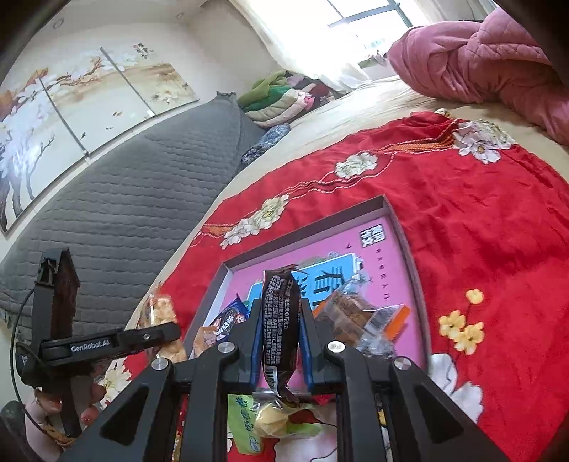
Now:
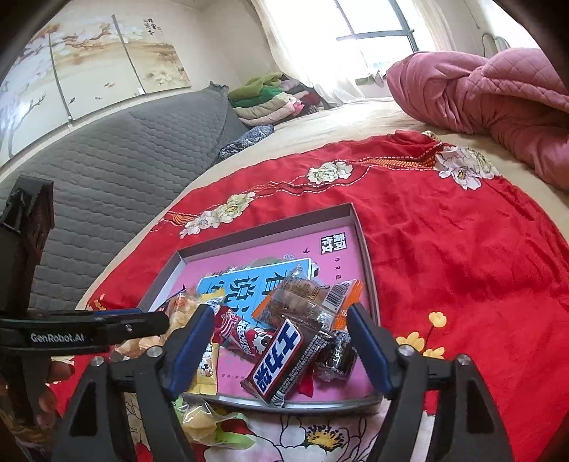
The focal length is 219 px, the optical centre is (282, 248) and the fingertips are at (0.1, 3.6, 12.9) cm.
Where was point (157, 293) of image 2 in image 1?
[210, 304]
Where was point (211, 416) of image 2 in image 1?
[282, 410]
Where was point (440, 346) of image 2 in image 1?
[479, 321]
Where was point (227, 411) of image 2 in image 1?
[295, 404]
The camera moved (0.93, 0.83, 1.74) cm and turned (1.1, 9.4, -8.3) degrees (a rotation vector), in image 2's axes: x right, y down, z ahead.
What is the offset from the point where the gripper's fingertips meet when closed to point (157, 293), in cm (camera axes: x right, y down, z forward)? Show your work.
Match in image 1: (210, 304)
Lens distortion: too large to triangulate
Depth by eye ~ 29.8 cm
Right of the camera ~ -19.5 cm
Down from the camera ~ 7.0 cm
Offset = (right, down, depth) - fingertips = (-19.5, 7.0, 29.8) - (0.1, 3.6, 12.9) = (-19.6, 3.4, 16.9) cm
Between the fingers? no
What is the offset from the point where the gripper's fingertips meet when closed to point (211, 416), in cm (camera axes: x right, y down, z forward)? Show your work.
Match in image 1: (282, 410)
Lens distortion: too large to triangulate
Depth by eye ~ 11.3 cm
Right of the camera ~ -4.9 cm
Down from the camera ~ 11.6 cm
Offset = (right, down, depth) - fingertips = (-4.9, 11.6, 11.3) - (0.1, 3.6, 12.9) = (-5.0, 8.0, -1.6) cm
Between the fingers? no
